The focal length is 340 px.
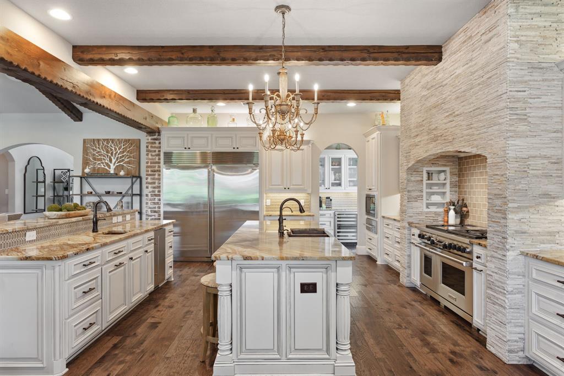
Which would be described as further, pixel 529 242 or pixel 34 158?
pixel 34 158

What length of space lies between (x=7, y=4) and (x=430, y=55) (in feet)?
13.4

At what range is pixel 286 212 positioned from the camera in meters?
6.64

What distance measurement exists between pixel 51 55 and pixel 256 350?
11.1 feet

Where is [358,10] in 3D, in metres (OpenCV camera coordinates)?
(0.68, -1.57, 3.05)

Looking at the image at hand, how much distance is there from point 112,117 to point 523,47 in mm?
5145

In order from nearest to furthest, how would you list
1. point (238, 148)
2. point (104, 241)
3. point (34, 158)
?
1. point (104, 241)
2. point (238, 148)
3. point (34, 158)

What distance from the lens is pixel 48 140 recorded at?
686cm

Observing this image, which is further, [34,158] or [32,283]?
[34,158]

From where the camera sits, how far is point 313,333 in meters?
2.57

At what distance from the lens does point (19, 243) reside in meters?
2.88

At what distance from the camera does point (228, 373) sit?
8.28 ft

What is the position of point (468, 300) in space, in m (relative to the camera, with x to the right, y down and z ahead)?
(1.84, 1.11, 3.38)

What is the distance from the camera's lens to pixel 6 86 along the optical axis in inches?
225

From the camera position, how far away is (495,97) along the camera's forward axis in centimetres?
292

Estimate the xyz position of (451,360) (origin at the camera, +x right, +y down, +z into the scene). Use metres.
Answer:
(1.37, 1.39, 2.78)

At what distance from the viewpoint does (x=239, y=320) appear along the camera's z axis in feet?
8.43

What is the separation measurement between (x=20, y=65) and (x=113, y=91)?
6.06 ft

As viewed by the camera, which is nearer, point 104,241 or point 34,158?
point 104,241

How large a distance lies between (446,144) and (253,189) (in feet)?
11.9

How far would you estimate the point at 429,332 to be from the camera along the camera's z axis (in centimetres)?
330

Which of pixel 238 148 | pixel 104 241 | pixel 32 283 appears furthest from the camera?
pixel 238 148

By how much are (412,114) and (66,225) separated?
14.4 ft
